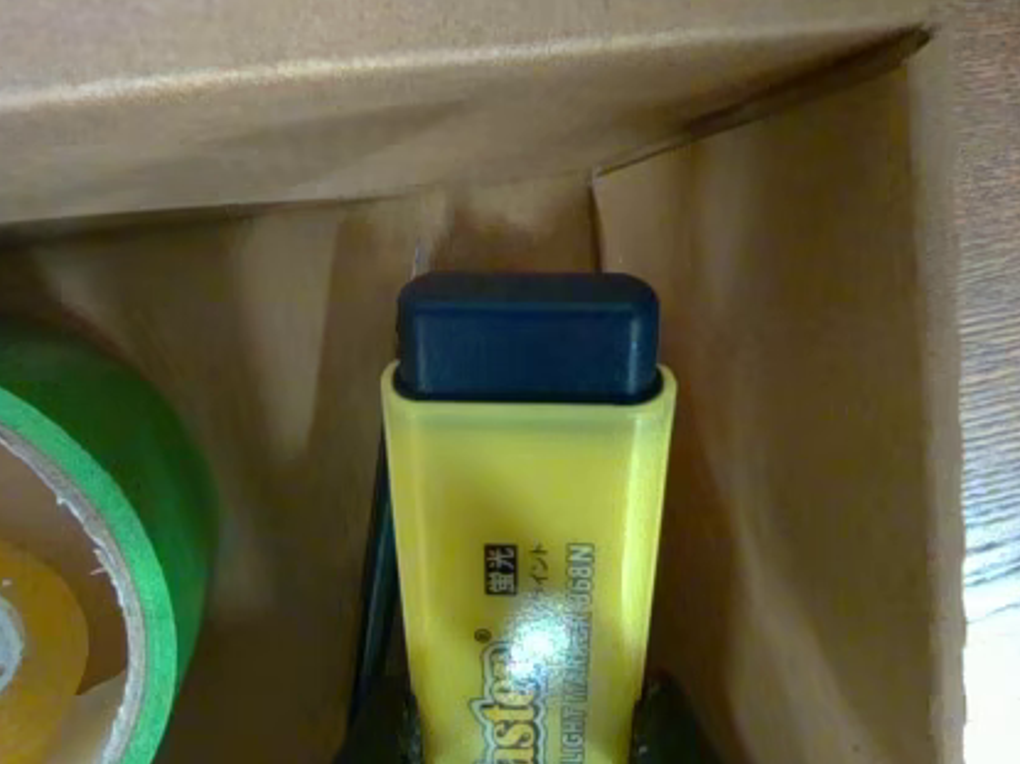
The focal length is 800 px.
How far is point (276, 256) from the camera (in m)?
0.16
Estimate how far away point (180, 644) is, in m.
0.12
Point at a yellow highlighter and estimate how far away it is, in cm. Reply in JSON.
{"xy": [524, 389], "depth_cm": 7.2}
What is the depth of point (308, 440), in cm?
16.5
